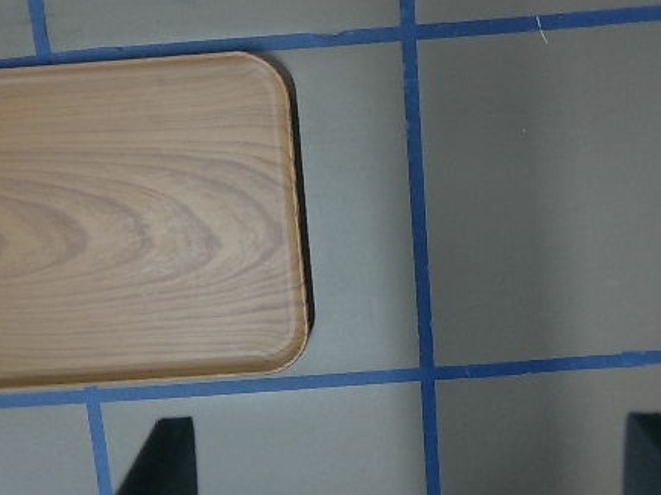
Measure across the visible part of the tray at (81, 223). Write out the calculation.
Actual span ~ 22.4 cm
Opposite edges: (68, 66), (90, 381)
Span in the image = sqrt((90 - 68)**2 + (381 - 66)**2) = 316 px
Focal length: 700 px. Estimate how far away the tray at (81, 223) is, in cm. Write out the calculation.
Distance = focal length * actual span / span in the image = 700 * 22.4 / 316 = 49.6 cm
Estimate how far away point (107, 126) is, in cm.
47.4
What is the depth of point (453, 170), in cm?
48.0
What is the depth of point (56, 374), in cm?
50.5
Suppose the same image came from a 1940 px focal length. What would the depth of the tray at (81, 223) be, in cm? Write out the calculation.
Distance = focal length * actual span / span in the image = 1940 * 22.4 / 316 = 137.5 cm
